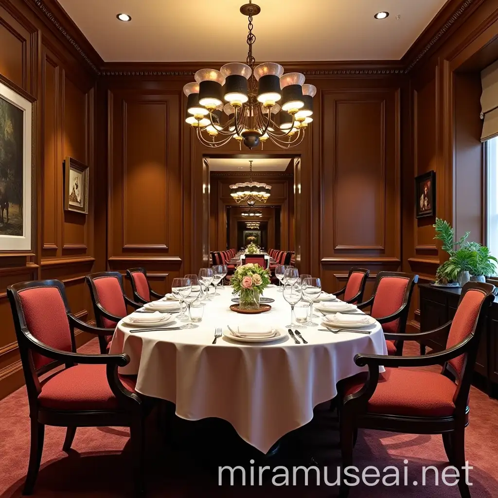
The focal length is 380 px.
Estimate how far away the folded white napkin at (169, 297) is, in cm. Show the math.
Edges: (162, 298), (178, 299)
Real size ~ 12.3 cm
Size in the image = sqrt((178 - 162)**2 + (299 - 298)**2) = 16 px
Depth = focal length * real size / size in the image = 380 * 12.3 / 16 = 292.1 cm
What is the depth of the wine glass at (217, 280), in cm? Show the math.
Edges: (217, 265), (218, 294)
Real size ~ 23.2 cm
Size in the image = sqrt((218 - 217)**2 + (294 - 265)**2) = 29 px
Depth = focal length * real size / size in the image = 380 * 23.2 / 29 = 304.0 cm
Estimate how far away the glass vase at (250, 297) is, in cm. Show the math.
Edges: (248, 288), (248, 309)
Real size ~ 12.8 cm
Size in the image = 309 - 288 = 21 px
Depth = focal length * real size / size in the image = 380 * 12.8 / 21 = 231.6 cm
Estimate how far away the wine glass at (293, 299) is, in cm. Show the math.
Edges: (286, 281), (292, 327)
Real size ~ 24.3 cm
Size in the image = sqrt((292 - 286)**2 + (327 - 281)**2) = 46 px
Depth = focal length * real size / size in the image = 380 * 24.3 / 46 = 200.7 cm
